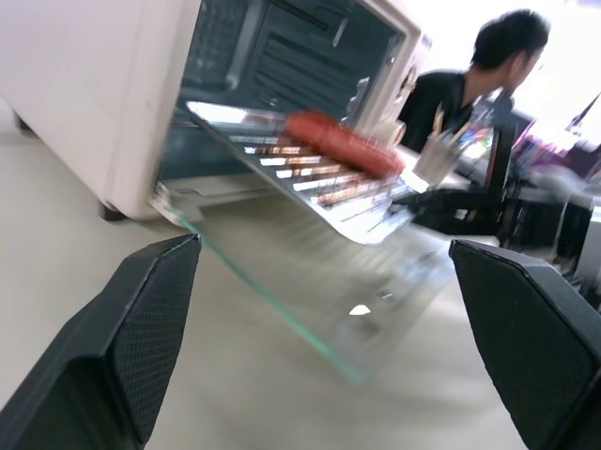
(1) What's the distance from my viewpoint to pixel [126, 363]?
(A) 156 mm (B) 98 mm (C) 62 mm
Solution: C
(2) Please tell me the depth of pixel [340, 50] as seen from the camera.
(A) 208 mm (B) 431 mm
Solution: B
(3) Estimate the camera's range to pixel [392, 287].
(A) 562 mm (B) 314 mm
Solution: B
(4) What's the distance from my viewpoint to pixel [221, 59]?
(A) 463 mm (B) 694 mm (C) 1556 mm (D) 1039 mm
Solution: A
